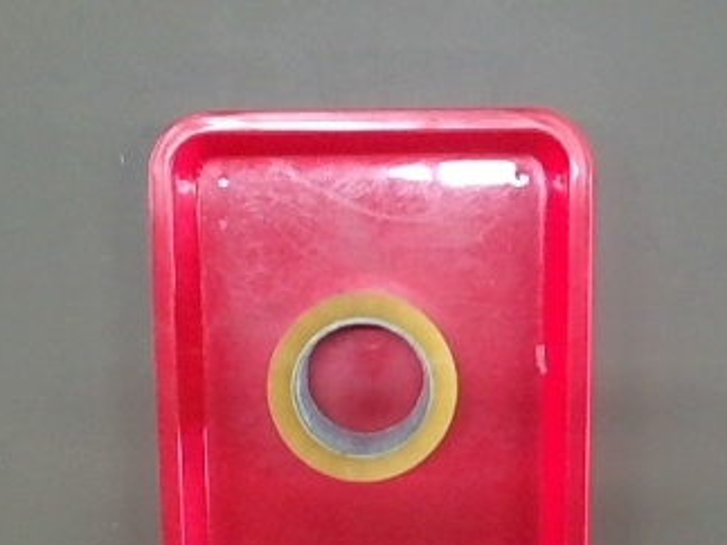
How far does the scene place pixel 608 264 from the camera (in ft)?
1.802

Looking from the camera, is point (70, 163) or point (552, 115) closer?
point (552, 115)

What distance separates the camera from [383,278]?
0.557 meters

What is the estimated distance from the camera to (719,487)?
551 millimetres

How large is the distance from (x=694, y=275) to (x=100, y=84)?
15.54 inches

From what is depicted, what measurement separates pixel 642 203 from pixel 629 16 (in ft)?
0.379

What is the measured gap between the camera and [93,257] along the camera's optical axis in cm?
56.6

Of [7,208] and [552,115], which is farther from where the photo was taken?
[7,208]

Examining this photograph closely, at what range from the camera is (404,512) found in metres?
0.562

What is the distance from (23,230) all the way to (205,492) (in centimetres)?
20.5

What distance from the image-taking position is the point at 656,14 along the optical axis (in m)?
0.542

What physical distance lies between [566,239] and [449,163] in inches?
3.44

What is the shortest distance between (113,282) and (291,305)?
115mm

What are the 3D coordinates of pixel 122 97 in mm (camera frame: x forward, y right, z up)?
(561, -151, 109)

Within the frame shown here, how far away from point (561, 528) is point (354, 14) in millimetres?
347

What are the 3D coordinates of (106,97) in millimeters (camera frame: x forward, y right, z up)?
(561, -161, 109)

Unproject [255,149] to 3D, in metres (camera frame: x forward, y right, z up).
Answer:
(0.550, -0.067, 0.075)

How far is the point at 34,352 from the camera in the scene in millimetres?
570

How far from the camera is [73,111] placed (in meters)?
0.563

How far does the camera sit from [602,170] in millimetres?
547
